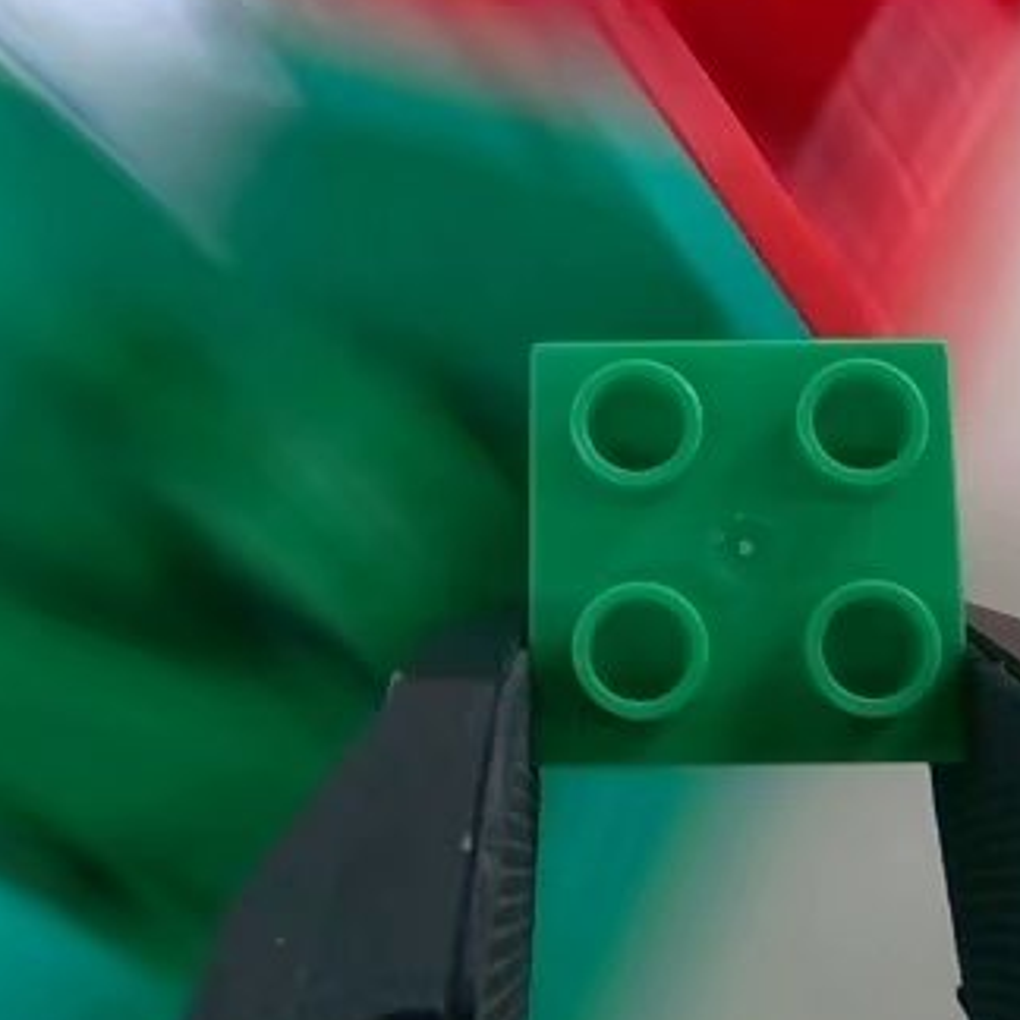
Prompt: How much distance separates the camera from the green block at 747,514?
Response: around 8.8 centimetres

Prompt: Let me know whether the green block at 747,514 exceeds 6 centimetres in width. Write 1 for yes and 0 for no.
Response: 0

